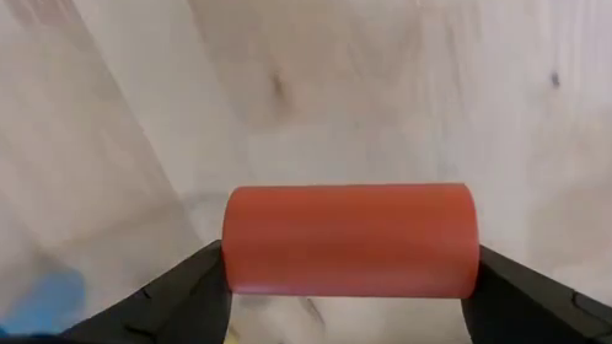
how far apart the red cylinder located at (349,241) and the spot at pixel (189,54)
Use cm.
13.3 cm
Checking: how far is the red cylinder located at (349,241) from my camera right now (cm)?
8.8 cm
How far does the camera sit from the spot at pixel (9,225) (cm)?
23.2 cm
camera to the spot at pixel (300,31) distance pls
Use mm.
179 mm
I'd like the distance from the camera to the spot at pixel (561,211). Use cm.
22.4 cm
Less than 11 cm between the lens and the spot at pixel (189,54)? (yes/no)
no
